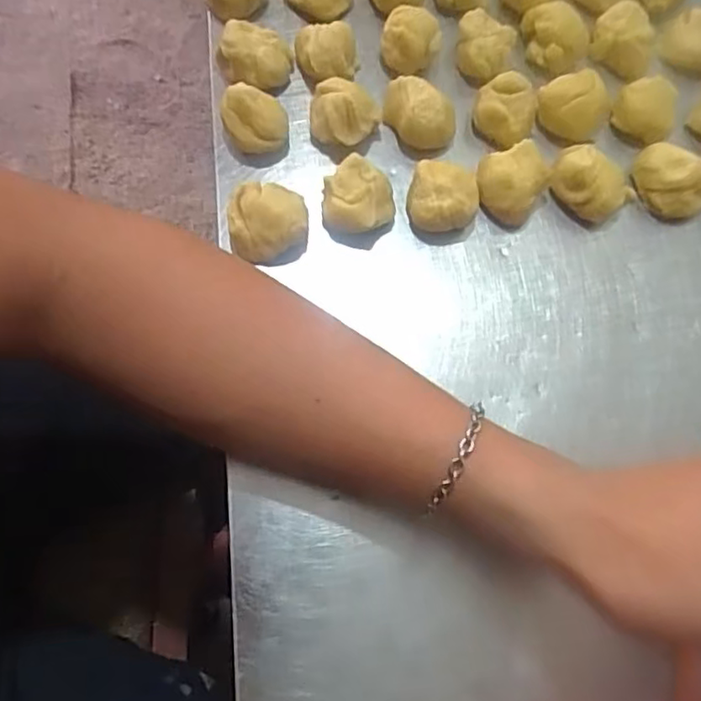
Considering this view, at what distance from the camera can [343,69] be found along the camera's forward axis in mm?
387

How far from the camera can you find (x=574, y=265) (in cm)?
38.1

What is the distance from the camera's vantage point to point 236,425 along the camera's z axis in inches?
11.14

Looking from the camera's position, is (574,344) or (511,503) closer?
(511,503)

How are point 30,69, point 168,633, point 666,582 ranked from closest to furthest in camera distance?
1. point 666,582
2. point 168,633
3. point 30,69

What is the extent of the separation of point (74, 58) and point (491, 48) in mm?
1182

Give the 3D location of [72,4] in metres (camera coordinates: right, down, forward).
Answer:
(-0.562, -0.699, 1.287)

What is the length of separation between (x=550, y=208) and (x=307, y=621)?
0.274m

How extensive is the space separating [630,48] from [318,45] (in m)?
0.203

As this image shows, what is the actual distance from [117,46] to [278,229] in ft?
3.925

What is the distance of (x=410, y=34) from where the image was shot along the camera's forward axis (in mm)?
380

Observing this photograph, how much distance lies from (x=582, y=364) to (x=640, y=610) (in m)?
0.158

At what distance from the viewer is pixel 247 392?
0.276 metres

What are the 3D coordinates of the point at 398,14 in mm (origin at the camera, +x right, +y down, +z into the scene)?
(29, -204, 387)

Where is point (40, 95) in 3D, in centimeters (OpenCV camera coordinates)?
(-61.6, -50.7, 126.6)

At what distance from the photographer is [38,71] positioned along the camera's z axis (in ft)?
4.196

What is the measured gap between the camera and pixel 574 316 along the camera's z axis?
1.211 ft

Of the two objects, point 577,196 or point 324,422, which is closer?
point 324,422

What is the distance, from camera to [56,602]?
0.542 meters

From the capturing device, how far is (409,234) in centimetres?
37.9

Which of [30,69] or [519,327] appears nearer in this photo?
[519,327]

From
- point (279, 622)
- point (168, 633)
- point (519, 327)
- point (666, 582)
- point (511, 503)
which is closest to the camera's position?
point (666, 582)

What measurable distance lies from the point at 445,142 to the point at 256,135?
11.3cm
